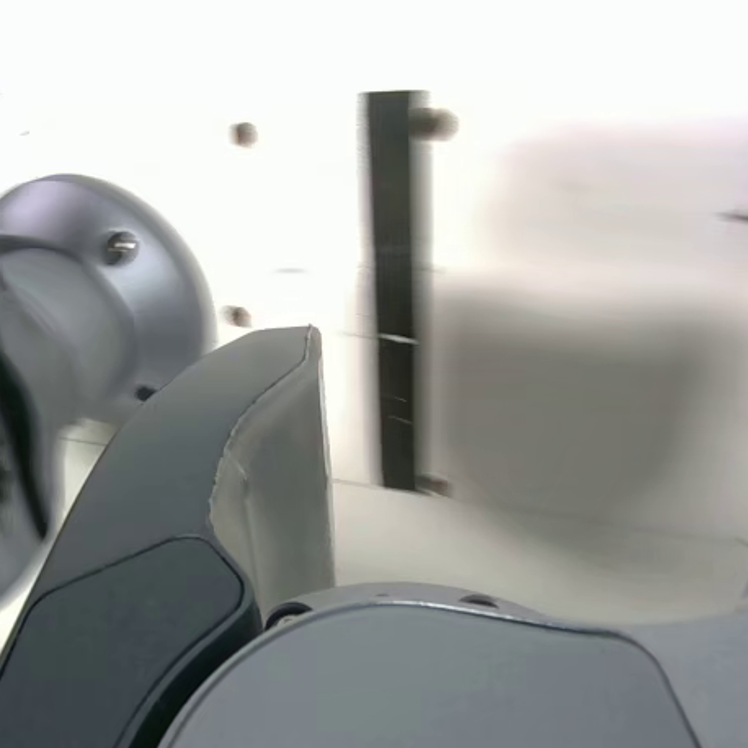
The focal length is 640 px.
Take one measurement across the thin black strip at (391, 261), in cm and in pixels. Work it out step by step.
True span ≈ 14.7 cm
Endpoints: (388, 485), (394, 92)
Span in pixels = sqrt((394 - 388)^2 + (485 - 92)^2) = 393 px
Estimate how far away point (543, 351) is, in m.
0.214
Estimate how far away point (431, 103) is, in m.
0.187
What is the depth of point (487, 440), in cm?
23.7
